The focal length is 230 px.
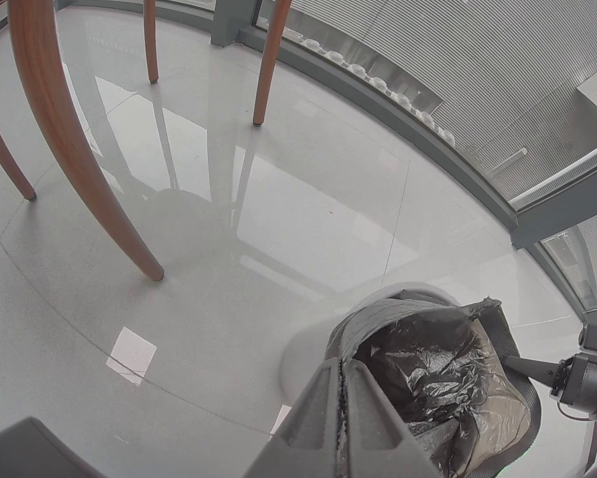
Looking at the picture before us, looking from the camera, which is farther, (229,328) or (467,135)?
(467,135)

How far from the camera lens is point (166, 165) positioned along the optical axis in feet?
1.31

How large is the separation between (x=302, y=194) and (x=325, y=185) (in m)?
0.06

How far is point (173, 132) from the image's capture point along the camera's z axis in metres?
0.43

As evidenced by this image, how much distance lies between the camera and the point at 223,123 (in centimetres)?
46.8

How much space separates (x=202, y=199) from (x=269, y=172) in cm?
14.3

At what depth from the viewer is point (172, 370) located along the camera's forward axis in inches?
11.71

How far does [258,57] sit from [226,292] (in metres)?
0.69

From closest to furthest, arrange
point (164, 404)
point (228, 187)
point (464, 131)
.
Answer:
1. point (164, 404)
2. point (228, 187)
3. point (464, 131)

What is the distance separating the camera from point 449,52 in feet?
1.42

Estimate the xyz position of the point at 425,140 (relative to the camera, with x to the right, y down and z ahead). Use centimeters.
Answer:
(41.9, -34.4, 65.6)

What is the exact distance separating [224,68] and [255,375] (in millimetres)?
729

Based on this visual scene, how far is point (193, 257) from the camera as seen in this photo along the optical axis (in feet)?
1.20

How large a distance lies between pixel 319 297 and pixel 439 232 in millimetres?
417

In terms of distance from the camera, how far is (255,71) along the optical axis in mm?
564

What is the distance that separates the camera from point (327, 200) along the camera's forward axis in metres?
0.48

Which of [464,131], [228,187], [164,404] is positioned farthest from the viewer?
[464,131]

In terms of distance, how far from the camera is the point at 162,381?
287mm

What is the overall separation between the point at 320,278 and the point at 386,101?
648 mm

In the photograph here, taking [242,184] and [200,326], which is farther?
[242,184]

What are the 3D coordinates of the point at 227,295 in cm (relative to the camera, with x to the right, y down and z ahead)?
(-11.7, 9.0, 35.9)

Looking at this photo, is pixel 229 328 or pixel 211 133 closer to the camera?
pixel 229 328

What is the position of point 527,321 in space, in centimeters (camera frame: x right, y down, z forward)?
(90.5, 33.1, 58.5)
